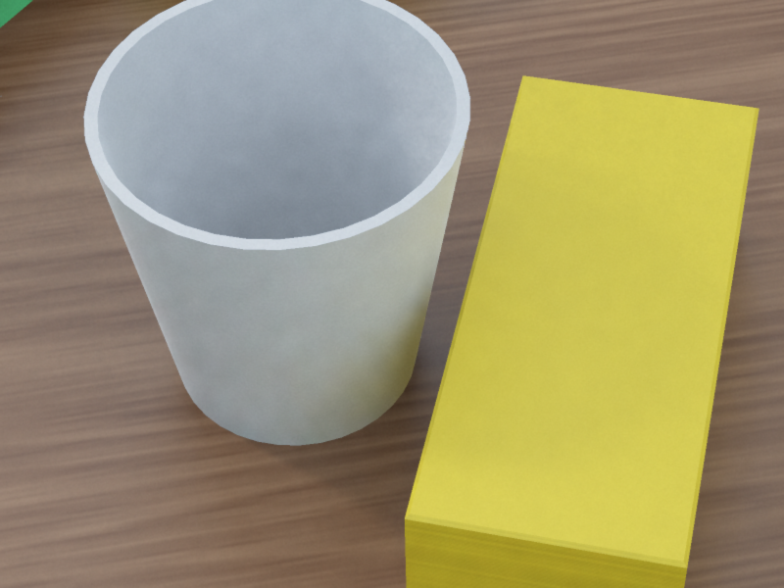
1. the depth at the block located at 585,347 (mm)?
Roughly 474mm from the viewpoint.
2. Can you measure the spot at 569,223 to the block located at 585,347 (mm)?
They're about 39mm apart.
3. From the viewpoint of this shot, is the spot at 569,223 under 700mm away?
Yes.
